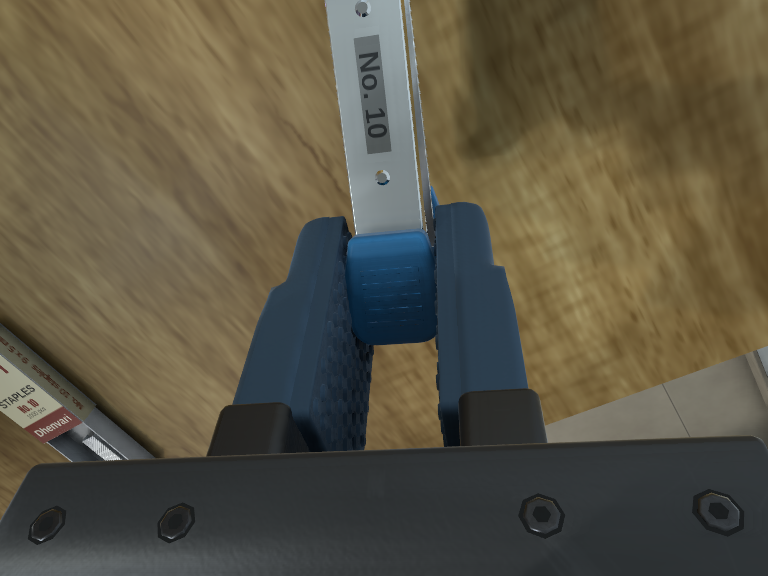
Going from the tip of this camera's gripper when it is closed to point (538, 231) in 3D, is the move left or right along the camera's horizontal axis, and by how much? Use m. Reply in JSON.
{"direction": "right", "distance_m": 0.051}

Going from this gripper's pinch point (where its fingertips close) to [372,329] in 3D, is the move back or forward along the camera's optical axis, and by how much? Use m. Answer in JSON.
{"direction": "back", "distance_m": 0.017}

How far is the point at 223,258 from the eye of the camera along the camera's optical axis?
0.212m

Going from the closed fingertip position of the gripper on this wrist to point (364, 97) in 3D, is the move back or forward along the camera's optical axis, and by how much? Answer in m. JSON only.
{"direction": "back", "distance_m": 0.024}

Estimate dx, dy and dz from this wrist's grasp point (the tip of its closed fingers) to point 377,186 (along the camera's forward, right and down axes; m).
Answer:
(-0.020, -0.006, -0.017)

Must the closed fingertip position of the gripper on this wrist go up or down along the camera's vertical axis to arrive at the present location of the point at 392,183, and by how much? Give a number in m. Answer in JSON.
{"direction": "up", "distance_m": 0.018}

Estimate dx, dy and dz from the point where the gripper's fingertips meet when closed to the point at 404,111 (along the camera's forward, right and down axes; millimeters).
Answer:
(-25, 0, -31)

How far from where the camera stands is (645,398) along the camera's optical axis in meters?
1.188

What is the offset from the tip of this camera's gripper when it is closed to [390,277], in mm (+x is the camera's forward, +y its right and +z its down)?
(-21, -3, 2)

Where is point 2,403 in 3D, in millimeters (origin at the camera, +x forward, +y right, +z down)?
(252, -179, 54)

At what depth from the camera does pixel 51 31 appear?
17.3cm

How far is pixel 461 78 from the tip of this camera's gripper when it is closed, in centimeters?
7.5

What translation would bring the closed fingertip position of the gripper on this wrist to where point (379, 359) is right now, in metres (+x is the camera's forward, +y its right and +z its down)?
(0.100, -0.006, 0.035)

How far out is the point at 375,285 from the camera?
0.363 ft

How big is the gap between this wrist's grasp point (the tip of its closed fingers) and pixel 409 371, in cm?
11.0

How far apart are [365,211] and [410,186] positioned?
0.011 m

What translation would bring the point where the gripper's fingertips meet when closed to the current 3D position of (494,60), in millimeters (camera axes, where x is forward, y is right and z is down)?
(34, 29, -66)

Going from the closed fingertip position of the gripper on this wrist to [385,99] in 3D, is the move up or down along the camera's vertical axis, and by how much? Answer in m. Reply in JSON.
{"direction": "up", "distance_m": 0.033}

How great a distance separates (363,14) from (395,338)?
64mm

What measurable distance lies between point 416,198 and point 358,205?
1.2 cm
